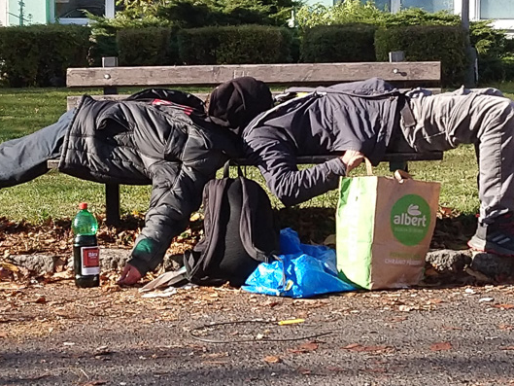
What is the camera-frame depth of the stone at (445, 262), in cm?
563.5
